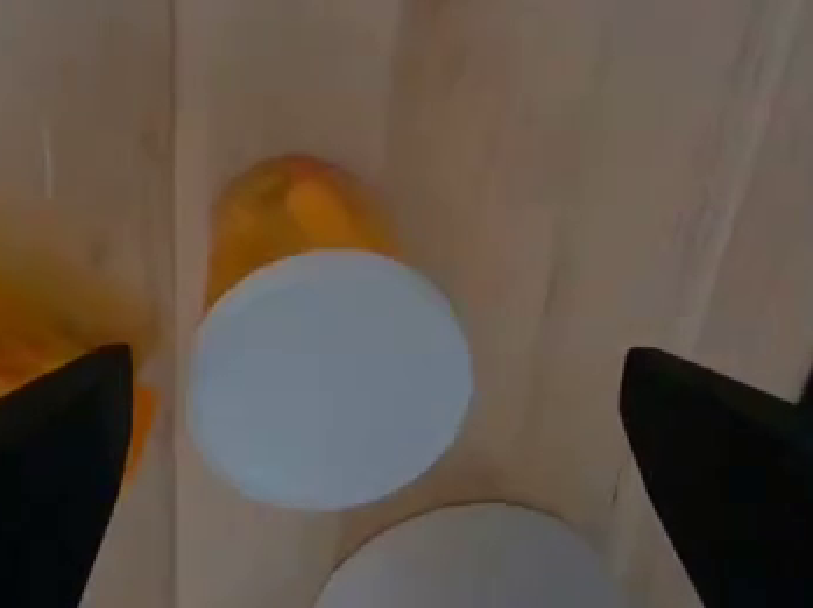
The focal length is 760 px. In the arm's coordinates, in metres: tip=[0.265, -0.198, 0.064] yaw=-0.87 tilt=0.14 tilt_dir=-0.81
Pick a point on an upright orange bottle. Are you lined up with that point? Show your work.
Upright orange bottle: at (317, 336)
Where the gripper would land: (383, 367)
Gap right in the picture ≈ -0.010 m
Gap up in the picture ≈ 0.006 m
Picture right, in the arm's axes = (cos(yaw), sin(yaw)) = (cos(-0.87), sin(-0.87)) = (0.645, -0.764)
Picture up, in the arm's axes = (-sin(yaw), cos(yaw)) = (0.764, 0.645)
Move = gap right * picture right + gap up * picture up = -0.010 * (0.645, -0.764) + 0.006 * (0.764, 0.645) = (-0.002, 0.012) m
Goal = tip + move = (0.265, -0.198) + (-0.002, 0.012) = (0.263, -0.186) m
Distance to move = sqrt((-0.002)^2 + 0.012^2) = 0.012 m
Lined up (within 0.02 m)? 0.012 < 0.02, so yes
